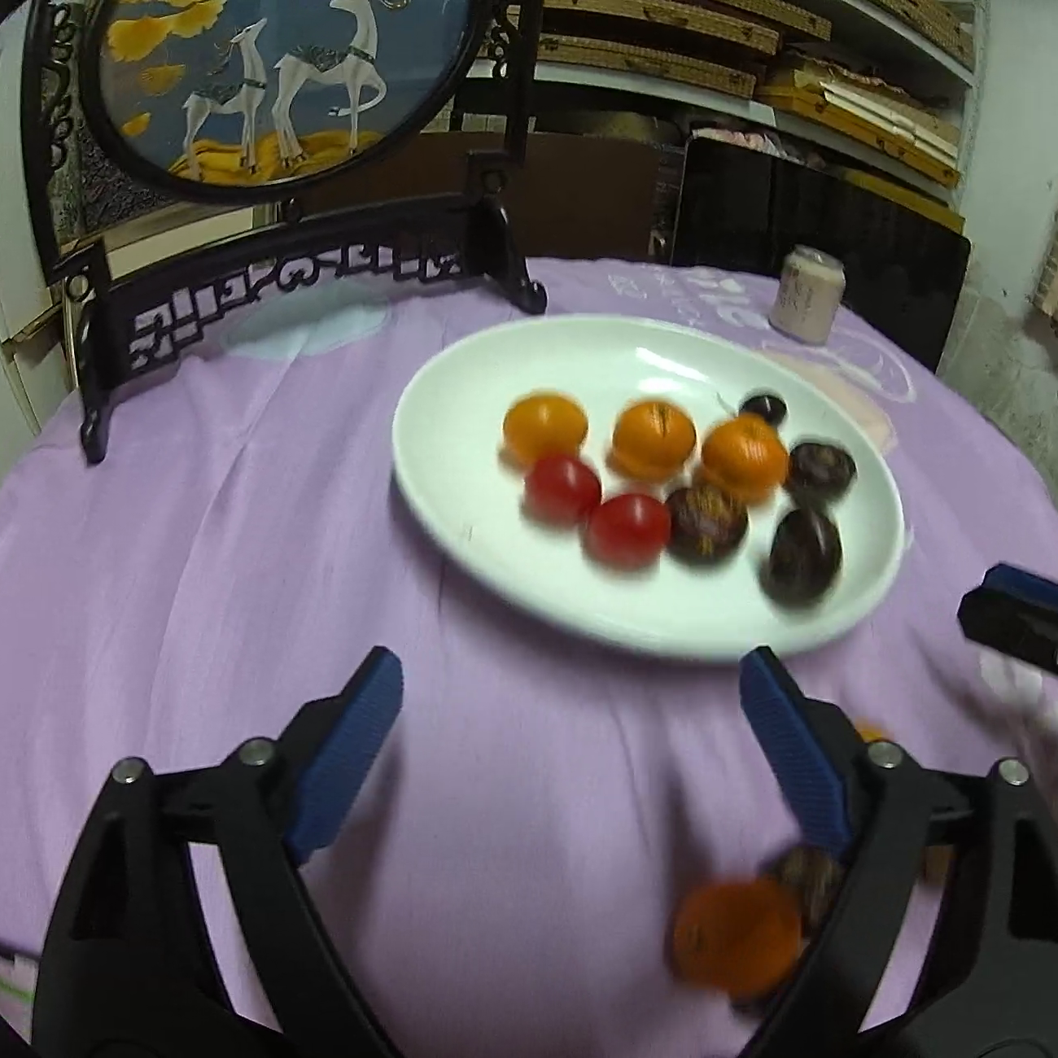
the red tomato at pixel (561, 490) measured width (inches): 1.2
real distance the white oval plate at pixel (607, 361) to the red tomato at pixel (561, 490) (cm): 15.1
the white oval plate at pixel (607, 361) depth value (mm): 315
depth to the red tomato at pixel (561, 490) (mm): 197
